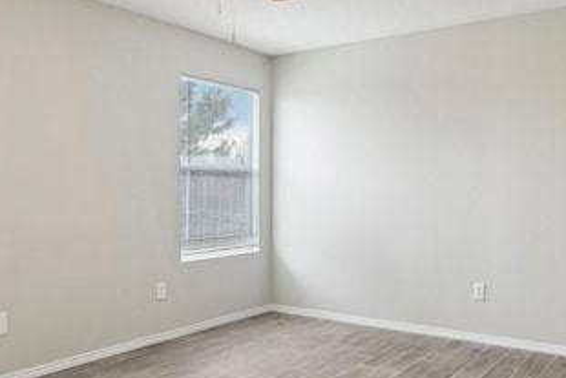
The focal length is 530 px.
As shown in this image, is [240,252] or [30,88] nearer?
[30,88]

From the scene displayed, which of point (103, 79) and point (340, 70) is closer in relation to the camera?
point (103, 79)

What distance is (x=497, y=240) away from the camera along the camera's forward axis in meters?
3.94

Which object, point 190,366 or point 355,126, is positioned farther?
point 355,126

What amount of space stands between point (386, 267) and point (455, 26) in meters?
2.14

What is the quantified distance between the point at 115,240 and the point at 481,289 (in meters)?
2.84

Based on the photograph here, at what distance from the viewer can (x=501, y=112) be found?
12.9ft

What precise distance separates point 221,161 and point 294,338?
1777 millimetres

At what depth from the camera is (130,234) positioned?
4255 millimetres

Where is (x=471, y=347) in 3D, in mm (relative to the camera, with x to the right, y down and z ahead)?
(1480, 1242, 3901)

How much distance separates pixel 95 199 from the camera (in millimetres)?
4055

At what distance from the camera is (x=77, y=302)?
3.93 m

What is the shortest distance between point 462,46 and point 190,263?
2921 millimetres

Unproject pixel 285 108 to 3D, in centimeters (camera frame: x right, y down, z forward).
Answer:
(6, -80, 532)

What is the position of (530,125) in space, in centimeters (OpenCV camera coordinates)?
(190, -49, 379)

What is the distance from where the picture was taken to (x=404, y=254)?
14.7 ft

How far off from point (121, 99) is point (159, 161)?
1.85ft

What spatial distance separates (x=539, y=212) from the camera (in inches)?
147

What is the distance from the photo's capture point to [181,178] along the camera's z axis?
465 cm

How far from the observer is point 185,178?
4.70m

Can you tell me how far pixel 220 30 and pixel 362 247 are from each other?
7.41 feet
